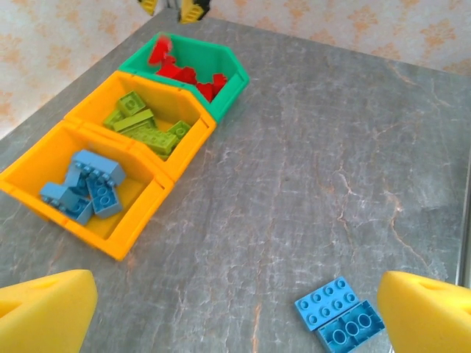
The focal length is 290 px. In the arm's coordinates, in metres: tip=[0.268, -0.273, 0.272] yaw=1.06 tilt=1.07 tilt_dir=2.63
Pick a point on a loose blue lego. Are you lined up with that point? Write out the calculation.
Loose blue lego: at (340, 315)
Going straight down, the gripper lands at: (242, 352)
Error right in the image ≈ 0.103 m
Error up in the image ≈ 0.030 m
Image right, in the arm's axes = (cos(yaw), sin(yaw)) = (cos(1.06), sin(1.06)) = (0.489, 0.872)
Image up, in the arm's axes = (-sin(yaw), cos(yaw)) = (-0.872, 0.489)
Move = error right × image right + error up × image up = 0.103 × (0.489, 0.872) + 0.030 × (-0.872, 0.489) = (0.024, 0.104) m
Target = tip + move = (0.268, -0.273) + (0.024, 0.104) = (0.292, -0.169) m
Length of the move = √(0.024² + 0.104²) = 0.107 m
Lined up (within 0.02 m)? 0.107 ≥ 0.02, so no
